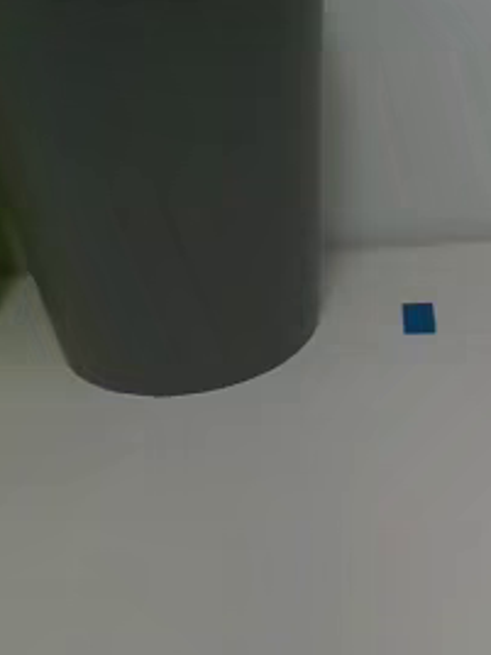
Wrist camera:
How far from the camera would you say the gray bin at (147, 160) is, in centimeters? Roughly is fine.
47
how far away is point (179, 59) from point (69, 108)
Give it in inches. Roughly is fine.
2
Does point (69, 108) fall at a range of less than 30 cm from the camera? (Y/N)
N
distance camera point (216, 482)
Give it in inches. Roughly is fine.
18
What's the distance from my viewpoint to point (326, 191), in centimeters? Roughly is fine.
66
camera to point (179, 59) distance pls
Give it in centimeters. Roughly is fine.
44
